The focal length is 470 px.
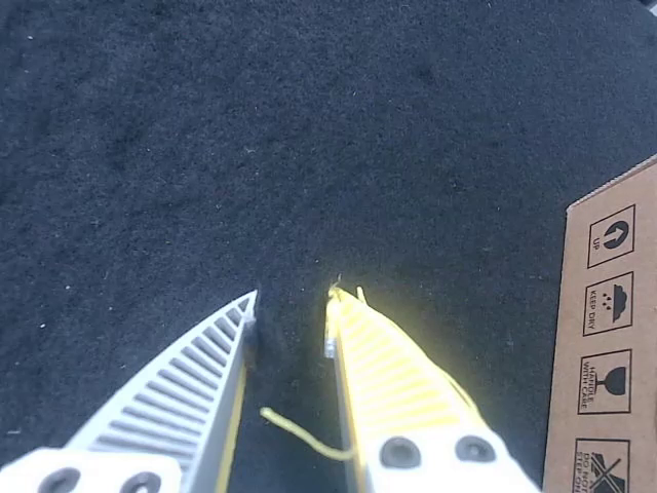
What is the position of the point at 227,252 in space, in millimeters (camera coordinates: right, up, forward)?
(-36, -4, 186)

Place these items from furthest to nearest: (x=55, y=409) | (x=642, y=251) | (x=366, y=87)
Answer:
(x=366, y=87) > (x=642, y=251) > (x=55, y=409)

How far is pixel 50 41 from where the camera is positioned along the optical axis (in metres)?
0.202

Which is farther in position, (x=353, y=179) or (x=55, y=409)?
(x=353, y=179)

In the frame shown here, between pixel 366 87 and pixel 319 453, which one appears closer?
pixel 319 453

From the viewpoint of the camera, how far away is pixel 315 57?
24.2 centimetres

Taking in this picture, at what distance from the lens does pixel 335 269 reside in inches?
7.74

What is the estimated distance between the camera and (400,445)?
0.266 feet

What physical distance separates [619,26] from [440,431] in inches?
14.46

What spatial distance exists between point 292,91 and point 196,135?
0.178ft

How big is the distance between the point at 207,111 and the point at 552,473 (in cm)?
20.5

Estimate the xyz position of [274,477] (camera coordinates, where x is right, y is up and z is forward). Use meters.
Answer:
(-0.015, -0.081, 0.161)

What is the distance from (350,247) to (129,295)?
9.0cm

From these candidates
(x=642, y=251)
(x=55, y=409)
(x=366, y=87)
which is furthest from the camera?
(x=366, y=87)

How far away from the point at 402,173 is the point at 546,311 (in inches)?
3.66

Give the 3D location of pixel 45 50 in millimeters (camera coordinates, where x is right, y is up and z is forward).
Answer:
(-116, 81, 200)

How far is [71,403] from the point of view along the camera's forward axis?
6.00 inches

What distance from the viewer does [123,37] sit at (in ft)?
0.703

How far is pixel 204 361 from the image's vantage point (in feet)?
0.346

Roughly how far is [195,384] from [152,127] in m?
0.136

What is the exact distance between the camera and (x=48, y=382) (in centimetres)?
15.3

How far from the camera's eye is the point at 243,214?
0.195 meters
